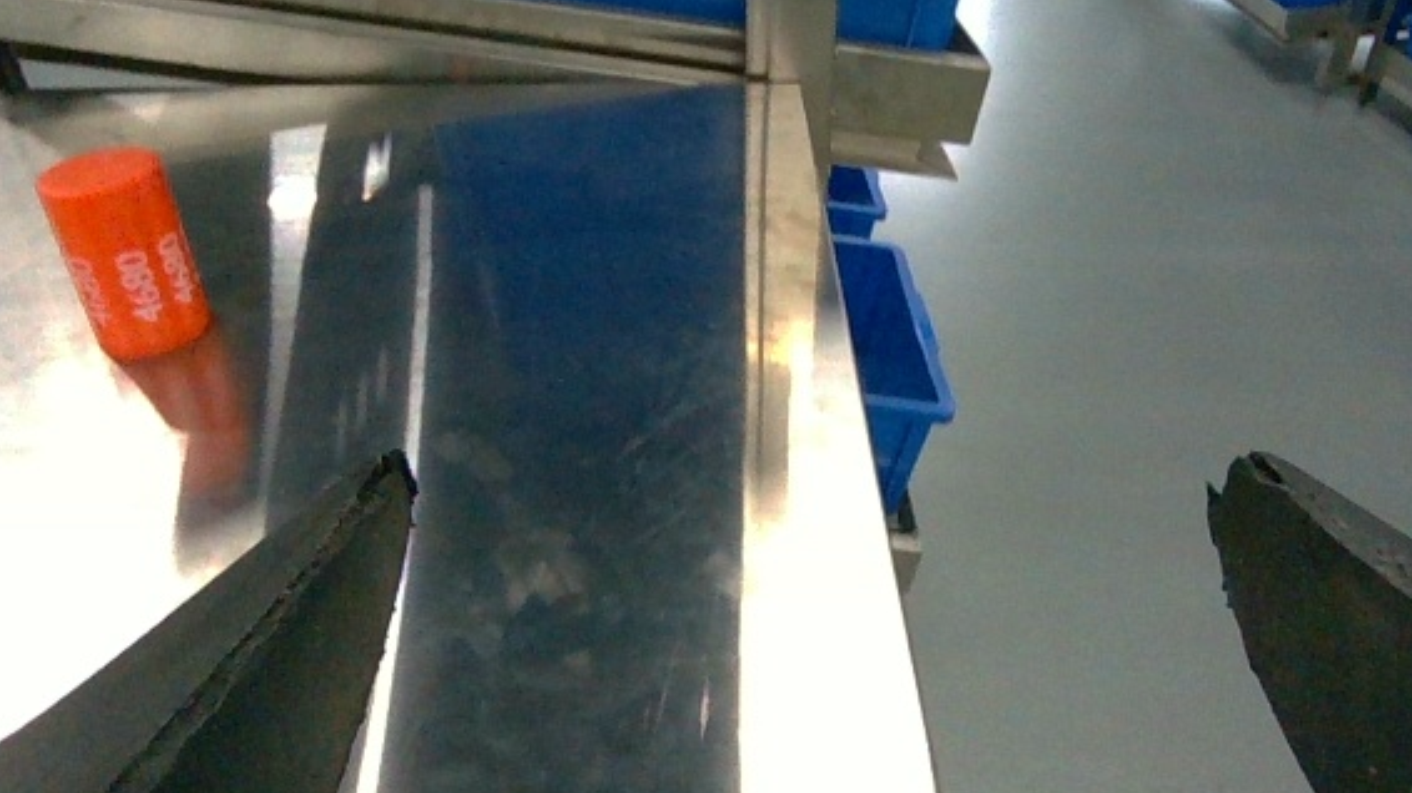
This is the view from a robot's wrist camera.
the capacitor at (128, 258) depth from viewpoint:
41.8 centimetres.
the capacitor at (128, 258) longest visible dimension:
9.4 centimetres.
